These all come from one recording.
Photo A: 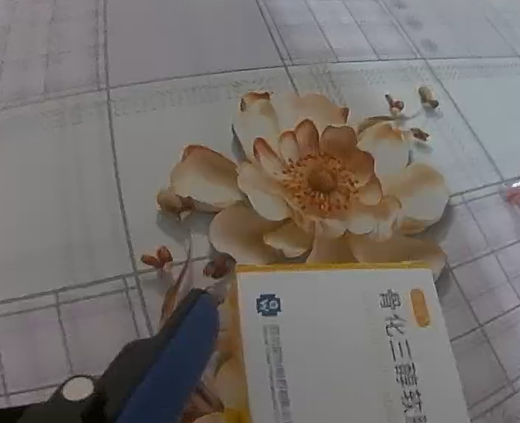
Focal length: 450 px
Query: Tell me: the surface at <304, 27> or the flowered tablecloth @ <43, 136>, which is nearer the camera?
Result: the flowered tablecloth @ <43, 136>
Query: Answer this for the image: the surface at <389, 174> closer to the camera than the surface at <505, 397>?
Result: no
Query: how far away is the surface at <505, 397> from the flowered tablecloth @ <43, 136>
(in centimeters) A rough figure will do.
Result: approx. 24 centimeters
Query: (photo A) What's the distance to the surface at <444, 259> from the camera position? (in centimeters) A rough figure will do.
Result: approx. 20 centimeters
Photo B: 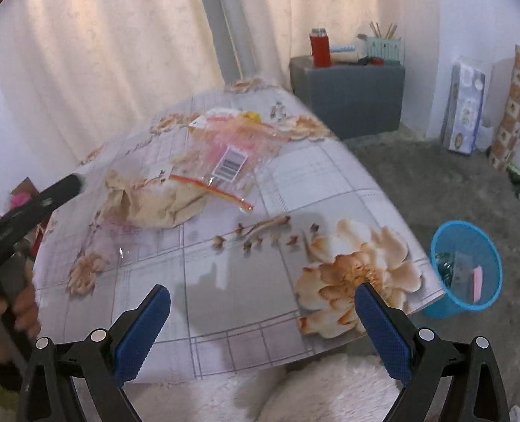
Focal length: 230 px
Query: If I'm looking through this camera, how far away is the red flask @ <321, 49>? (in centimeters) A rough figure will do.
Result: approx. 81 centimeters
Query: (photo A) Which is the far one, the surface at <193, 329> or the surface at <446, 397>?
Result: the surface at <446, 397>
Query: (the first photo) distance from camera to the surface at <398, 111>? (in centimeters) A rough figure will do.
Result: approx. 24 centimeters
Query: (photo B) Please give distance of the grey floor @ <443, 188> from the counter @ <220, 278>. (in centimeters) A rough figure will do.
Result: approx. 105 centimeters
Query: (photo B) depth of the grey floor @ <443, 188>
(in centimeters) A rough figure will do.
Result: approx. 79 centimeters
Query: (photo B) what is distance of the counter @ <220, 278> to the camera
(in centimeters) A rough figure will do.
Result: approx. 21 centimeters
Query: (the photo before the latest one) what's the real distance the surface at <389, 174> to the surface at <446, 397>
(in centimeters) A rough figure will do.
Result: approx. 12 centimeters
